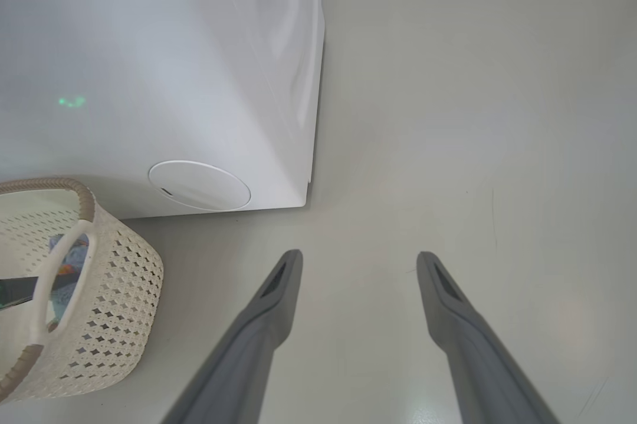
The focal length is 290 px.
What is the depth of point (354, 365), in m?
0.272
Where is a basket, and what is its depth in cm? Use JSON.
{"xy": [34, 363], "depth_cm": 20.0}
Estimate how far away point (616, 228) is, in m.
0.295
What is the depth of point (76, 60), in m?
0.181
